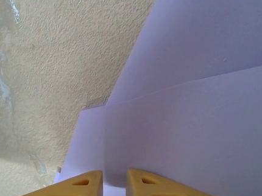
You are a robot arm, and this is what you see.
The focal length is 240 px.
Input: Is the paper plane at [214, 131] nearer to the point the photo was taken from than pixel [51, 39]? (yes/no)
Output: Yes.
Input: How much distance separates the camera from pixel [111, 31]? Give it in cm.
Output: 7.6
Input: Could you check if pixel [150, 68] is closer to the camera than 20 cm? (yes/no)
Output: Yes.
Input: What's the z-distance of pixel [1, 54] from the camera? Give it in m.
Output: 0.108
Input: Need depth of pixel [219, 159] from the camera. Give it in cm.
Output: 7.0
